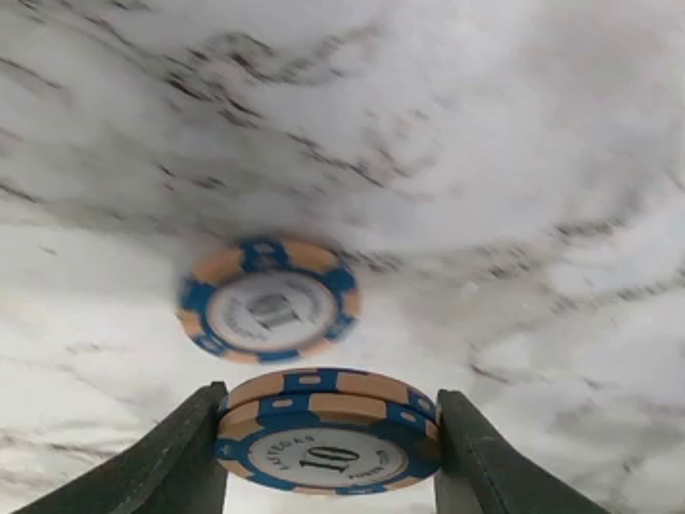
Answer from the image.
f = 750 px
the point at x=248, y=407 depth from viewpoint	12.3 cm
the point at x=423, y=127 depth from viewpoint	14.2 cm
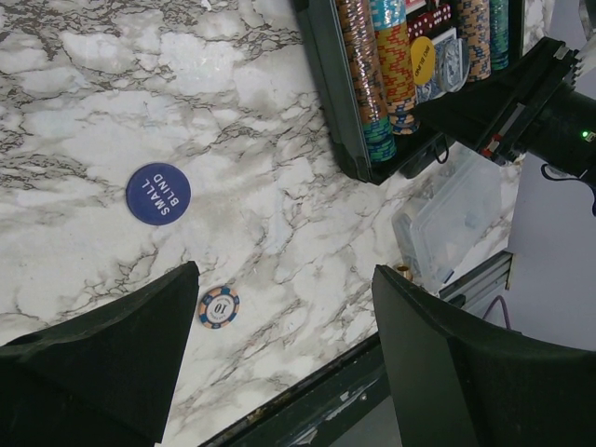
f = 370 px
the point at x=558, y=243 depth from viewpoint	72.1 cm
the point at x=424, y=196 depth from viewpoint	49.0 cm
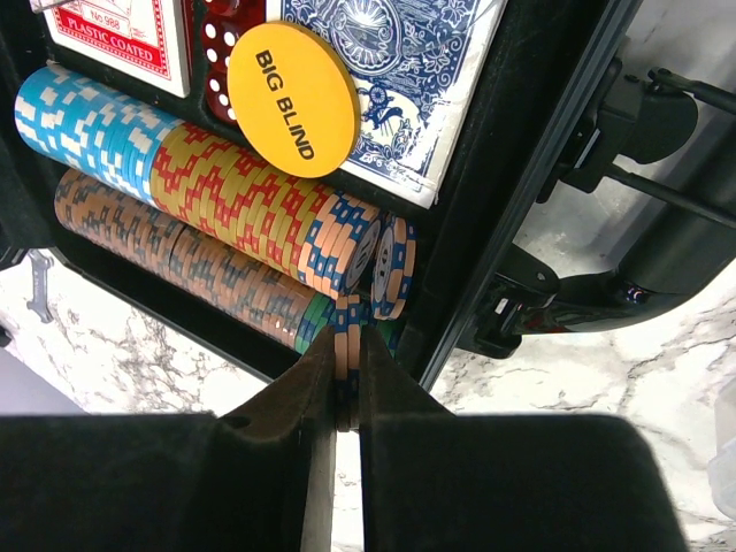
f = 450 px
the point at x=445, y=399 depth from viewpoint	24.9 cm
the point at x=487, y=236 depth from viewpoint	11.7 cm
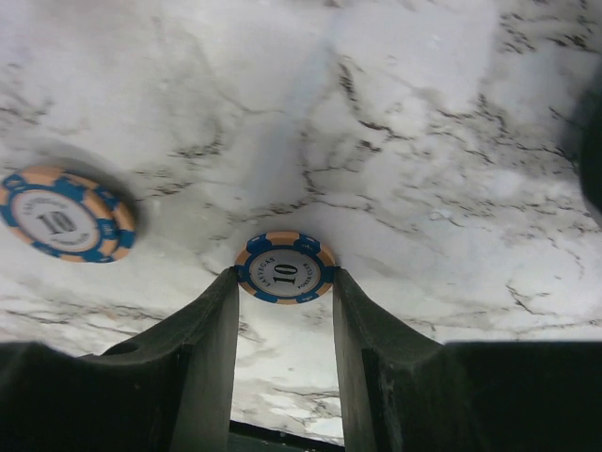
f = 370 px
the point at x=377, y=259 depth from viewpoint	14.7 cm
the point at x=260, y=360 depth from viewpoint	20.4 cm
